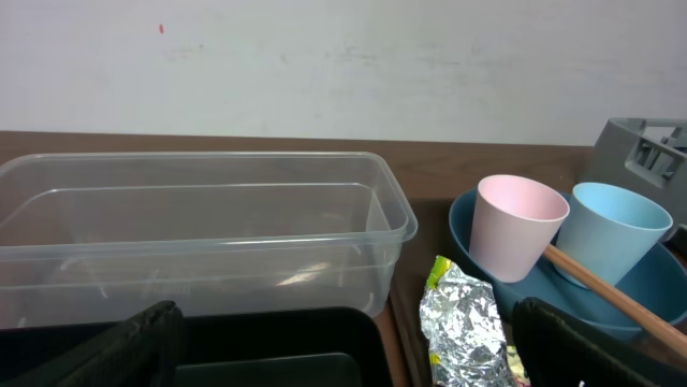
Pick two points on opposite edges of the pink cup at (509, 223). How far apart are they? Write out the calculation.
True size ≈ 6.7 cm
Opposite edges: (477, 202), (545, 247)
Size in pixels = √((545 − 477)² + (247 − 202)²) = 82 px
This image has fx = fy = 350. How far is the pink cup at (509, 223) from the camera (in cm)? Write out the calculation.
Depth = focal length × true size ÷ size in pixels = 350 × 6.7 ÷ 82 = 28.6 cm
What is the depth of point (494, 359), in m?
0.252
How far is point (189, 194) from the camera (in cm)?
33.1
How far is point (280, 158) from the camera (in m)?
0.328
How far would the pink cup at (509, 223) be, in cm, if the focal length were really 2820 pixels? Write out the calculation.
Depth = focal length × true size ÷ size in pixels = 2820 × 6.7 ÷ 82 = 230.4 cm
